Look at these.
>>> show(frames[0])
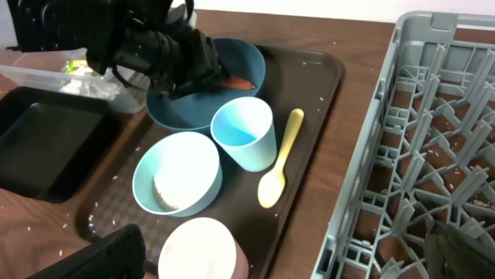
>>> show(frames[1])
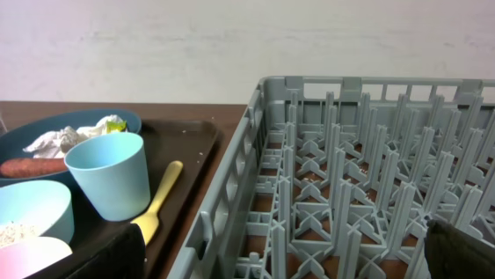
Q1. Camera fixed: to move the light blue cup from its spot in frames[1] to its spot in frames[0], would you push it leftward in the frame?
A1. No

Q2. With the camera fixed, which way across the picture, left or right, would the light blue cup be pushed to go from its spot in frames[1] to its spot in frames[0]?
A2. Right

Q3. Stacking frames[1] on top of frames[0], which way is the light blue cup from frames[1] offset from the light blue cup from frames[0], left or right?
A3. Left

